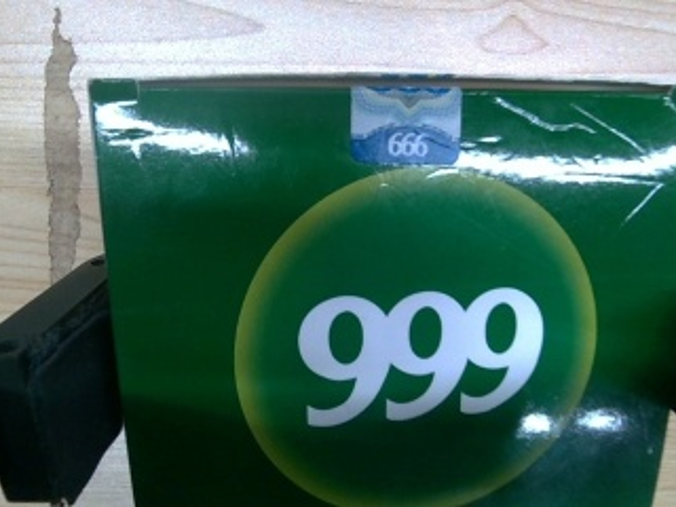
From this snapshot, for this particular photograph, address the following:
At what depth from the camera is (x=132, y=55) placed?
0.124 meters

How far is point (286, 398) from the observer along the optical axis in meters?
0.062

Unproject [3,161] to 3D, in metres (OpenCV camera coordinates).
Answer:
(-0.092, -0.025, 0.125)

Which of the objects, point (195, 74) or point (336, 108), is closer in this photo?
point (336, 108)

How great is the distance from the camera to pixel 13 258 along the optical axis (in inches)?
5.11

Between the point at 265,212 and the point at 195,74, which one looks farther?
the point at 195,74

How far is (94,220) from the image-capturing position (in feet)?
0.429

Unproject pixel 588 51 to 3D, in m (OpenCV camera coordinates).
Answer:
(0.076, -0.062, 0.139)

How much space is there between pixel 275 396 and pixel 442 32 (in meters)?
0.116

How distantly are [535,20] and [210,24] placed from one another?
9.5 centimetres

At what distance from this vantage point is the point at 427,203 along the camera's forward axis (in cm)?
5.8

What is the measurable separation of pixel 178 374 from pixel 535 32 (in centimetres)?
13.7

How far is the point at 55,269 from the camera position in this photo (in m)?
0.132

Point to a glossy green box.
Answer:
(208, 263)

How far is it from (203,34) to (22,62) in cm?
4.8

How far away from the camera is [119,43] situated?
123mm

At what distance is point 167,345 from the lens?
0.197 feet
